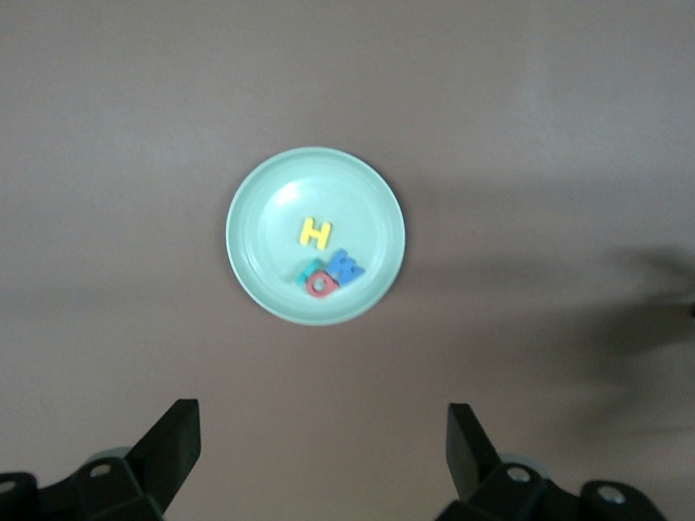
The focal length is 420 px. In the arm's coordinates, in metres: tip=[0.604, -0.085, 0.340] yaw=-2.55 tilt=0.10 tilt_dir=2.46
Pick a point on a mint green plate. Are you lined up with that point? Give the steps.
Mint green plate: at (324, 185)
Spot straight below the gripper: (333, 265)
Gap right in the picture ≈ -0.008 m
Gap up in the picture ≈ 0.093 m
Picture right, in the arm's axes = (cos(yaw), sin(yaw)) = (cos(-2.55), sin(-2.55)) = (-0.830, -0.558)
Picture up, in the arm's axes = (-sin(yaw), cos(yaw)) = (0.558, -0.830)
Move = gap right × picture right + gap up × picture up = -0.008 × (-0.830, -0.558) + 0.093 × (0.558, -0.830) = (0.059, -0.073) m
Target = tip + move = (0.604, -0.085) + (0.059, -0.073) = (0.663, -0.158) m
Distance to move = √(0.059² + (-0.073)²) = 0.094 m
Lined up (within 0.02 m)? 0.094 ≥ 0.02, so no
